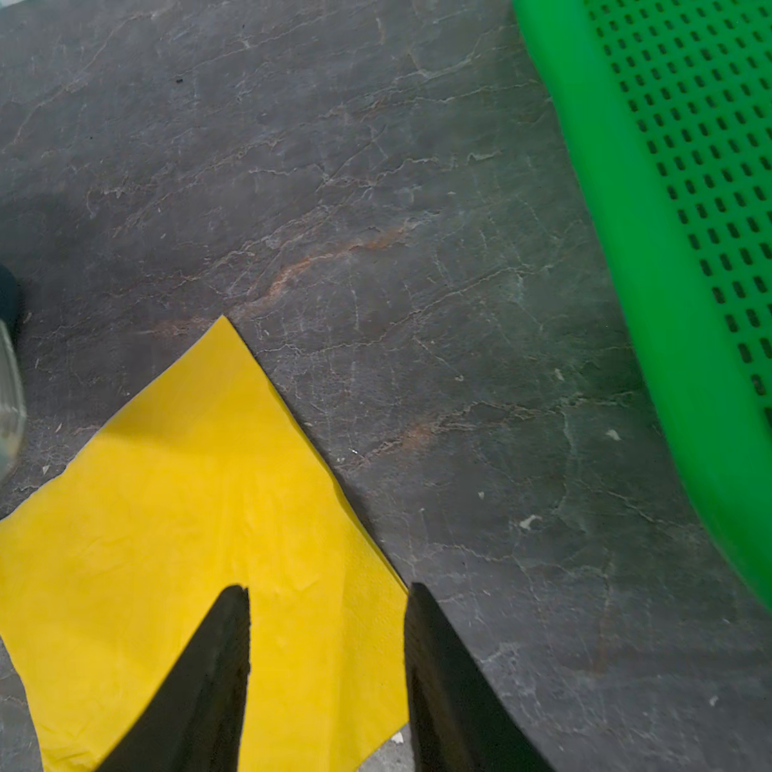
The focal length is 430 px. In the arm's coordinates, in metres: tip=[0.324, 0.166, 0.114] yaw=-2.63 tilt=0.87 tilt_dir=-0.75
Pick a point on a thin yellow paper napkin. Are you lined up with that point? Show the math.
Thin yellow paper napkin: pixel (197, 500)
Where the gripper would land if it went straight down: (402, 578)
Error right in the image ≈ -0.105 m
Error up in the image ≈ 0.033 m
Image right, in the arm's axes = (cos(yaw), sin(yaw)) = (cos(-2.63), sin(-2.63)) = (-0.872, -0.490)
Image up, in the arm's axes = (-sin(yaw), cos(yaw)) = (0.490, -0.872)
Move = error right · image right + error up · image up = -0.105 · (-0.872, -0.490) + 0.033 · (0.490, -0.872) = (0.108, 0.023) m
New position = tip + move = (0.324, 0.166) + (0.108, 0.023) = (0.432, 0.189) m
Distance to move = √(0.108² + 0.023²) = 0.110 m
Lined up (within 0.02 m)? 0.110 ≥ 0.02, so no
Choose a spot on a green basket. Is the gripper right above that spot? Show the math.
Green basket: pixel (758, 124)
Where the gripper would land if it went straight down: (402, 578)
Error right in the image ≈ 0.162 m
Error up in the image ≈ 0.167 m
Image right, in the arm's axes = (cos(yaw), sin(yaw)) = (cos(-2.63), sin(-2.63)) = (-0.872, -0.490)
Image up, in the arm's axes = (-sin(yaw), cos(yaw)) = (0.490, -0.872)
Move = error right · image right + error up · image up = 0.162 · (-0.872, -0.490) + 0.167 · (0.490, -0.872) = (-0.059, -0.225) m
New position = tip + move = (0.324, 0.166) + (-0.059, -0.225) = (0.265, -0.059) m
Distance to move = √((-0.059)² + (-0.225)²) = 0.233 m
Lined up (within 0.02 m)? 0.233 ≥ 0.02, so no
